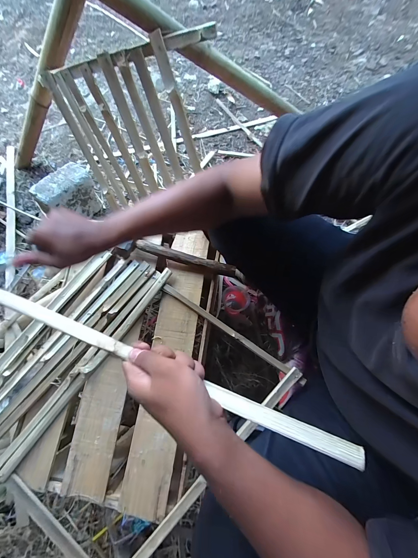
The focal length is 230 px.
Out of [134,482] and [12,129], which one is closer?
[134,482]

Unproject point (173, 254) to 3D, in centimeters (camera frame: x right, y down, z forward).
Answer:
(-8.7, -5.2, 51.7)

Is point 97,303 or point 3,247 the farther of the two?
point 3,247

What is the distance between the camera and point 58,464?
463mm

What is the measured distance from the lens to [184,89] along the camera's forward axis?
117.1 centimetres

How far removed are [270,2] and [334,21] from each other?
1.178 ft

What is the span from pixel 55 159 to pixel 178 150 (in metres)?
0.567

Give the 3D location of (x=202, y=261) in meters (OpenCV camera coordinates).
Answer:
(-0.021, -0.037, 0.517)

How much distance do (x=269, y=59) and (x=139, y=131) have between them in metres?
0.984

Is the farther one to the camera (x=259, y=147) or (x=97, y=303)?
(x=259, y=147)

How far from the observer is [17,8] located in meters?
1.347

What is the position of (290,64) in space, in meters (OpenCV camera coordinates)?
(0.387, -1.052, 1.210)

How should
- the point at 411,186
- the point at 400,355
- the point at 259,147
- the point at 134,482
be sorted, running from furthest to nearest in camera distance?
the point at 259,147 > the point at 134,482 > the point at 400,355 > the point at 411,186

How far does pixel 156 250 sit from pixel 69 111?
52.9 centimetres

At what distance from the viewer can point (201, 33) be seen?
1.691ft

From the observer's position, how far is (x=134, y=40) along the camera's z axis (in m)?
1.269

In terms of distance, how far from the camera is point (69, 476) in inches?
16.47

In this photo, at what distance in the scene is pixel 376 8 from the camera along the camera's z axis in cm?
126.6

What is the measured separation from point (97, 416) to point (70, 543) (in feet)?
0.669

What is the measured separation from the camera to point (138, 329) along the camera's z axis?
0.509m

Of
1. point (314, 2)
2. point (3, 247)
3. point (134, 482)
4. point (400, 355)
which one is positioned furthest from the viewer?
point (314, 2)

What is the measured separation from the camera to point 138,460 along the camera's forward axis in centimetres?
42.3

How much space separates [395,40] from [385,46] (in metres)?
0.055
